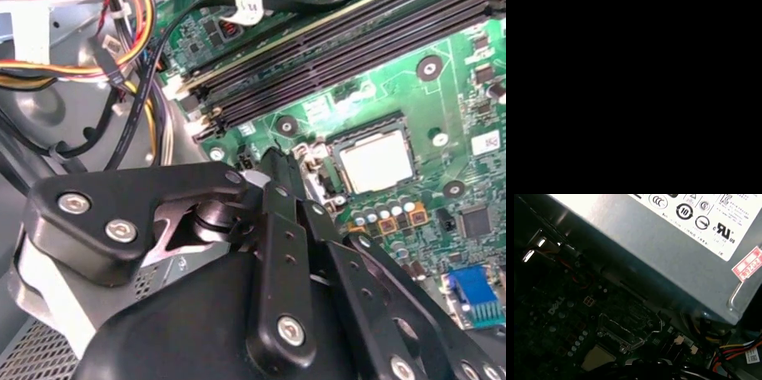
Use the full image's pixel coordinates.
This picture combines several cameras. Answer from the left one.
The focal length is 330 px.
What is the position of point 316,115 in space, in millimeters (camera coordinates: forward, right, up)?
(178, 34, 40)

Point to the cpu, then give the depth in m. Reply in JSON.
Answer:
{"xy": [375, 162], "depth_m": 0.182}

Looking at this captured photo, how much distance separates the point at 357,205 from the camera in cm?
20.5

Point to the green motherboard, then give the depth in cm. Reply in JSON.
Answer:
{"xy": [421, 102], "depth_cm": 16.9}

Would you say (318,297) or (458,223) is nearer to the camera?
(318,297)

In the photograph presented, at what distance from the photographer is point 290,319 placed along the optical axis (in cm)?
6.6

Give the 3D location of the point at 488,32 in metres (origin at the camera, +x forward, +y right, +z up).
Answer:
(0.149, 0.108, 0.072)

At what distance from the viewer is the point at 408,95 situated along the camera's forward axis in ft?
0.551

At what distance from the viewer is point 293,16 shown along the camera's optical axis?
0.148 metres

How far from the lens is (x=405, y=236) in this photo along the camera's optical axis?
0.214 m

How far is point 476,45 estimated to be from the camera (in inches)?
6.02

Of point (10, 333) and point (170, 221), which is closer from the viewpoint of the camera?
point (170, 221)

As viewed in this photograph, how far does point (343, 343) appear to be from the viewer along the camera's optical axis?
74mm

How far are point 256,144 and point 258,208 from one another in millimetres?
82

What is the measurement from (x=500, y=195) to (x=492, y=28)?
97mm

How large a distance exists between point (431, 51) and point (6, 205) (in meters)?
0.243

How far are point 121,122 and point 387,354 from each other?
0.190 m

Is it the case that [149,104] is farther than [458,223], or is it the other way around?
[458,223]

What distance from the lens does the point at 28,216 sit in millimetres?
69
